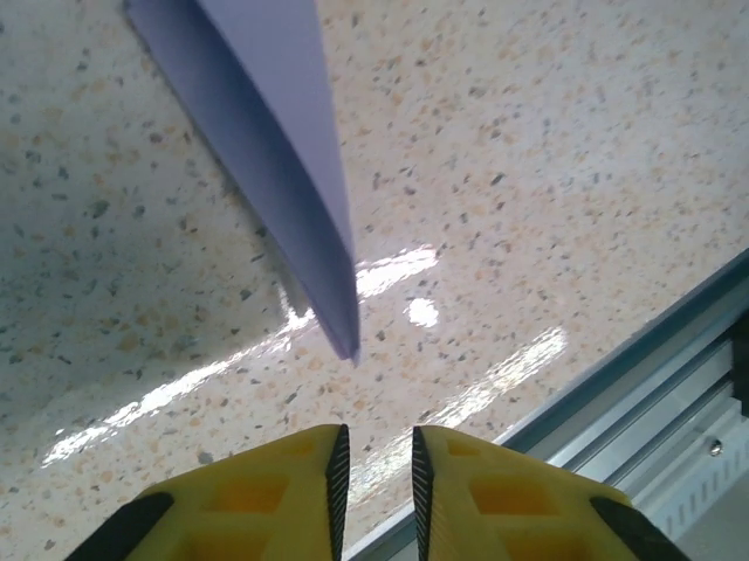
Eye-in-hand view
(1) Which way is the paper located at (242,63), left or right of the gripper jaws?
Solution: Pretty sure it's left.
(2) Tell me how much farther the gripper must advance to line up with the paper.
Solution: Around 5.2 centimetres to go.
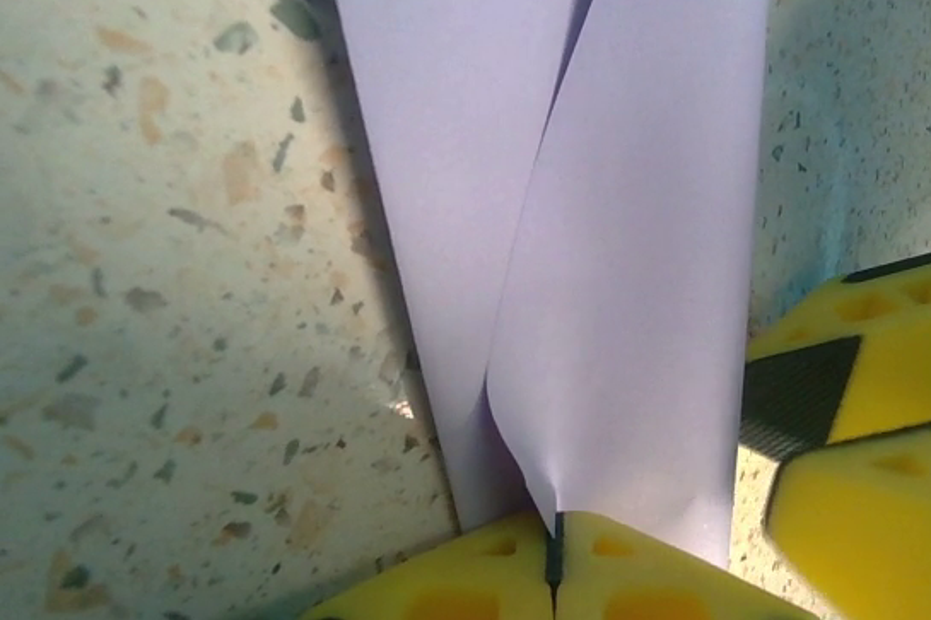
(3) Tell me how much farther the gripper must advance to line up with the paper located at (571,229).
Solution: Around 1.2 centimetres to go.
